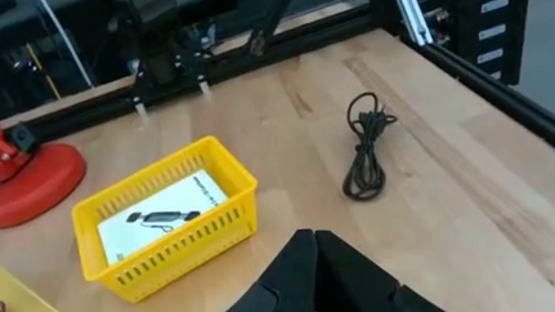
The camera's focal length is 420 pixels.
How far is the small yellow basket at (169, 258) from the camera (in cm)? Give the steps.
Physical size ≈ 15.3 cm
Edges: (81, 266), (251, 176)
Size in the image = √((251 - 81)² + (266 - 176)²) = 192 px
Distance from the camera = focal length × physical size / size in the image = 420 × 15.3 / 192 = 33.5 cm
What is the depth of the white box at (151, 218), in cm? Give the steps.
Physical size ≈ 11.4 cm
Edges: (103, 245), (215, 183)
Size in the image = √((215 - 103)² + (245 - 183)²) = 128 px
Distance from the camera = focal length × physical size / size in the image = 420 × 11.4 / 128 = 37.4 cm
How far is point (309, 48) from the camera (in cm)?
67.4
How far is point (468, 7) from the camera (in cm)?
66.6
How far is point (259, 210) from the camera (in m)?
0.407
